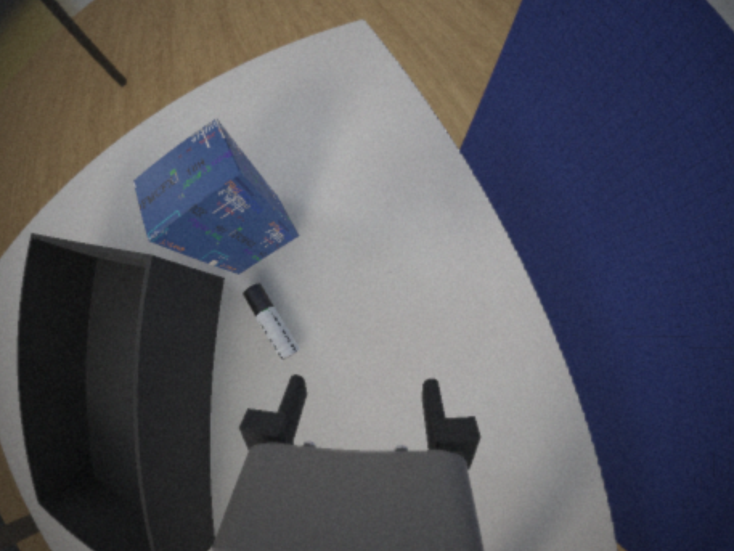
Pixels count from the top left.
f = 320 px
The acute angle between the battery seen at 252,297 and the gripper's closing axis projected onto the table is 55 deg.
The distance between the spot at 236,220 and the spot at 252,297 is 81 millimeters.
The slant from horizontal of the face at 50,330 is 90 deg.
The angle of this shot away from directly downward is 8 deg.
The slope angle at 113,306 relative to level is 0 deg.
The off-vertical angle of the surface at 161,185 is 90 deg.
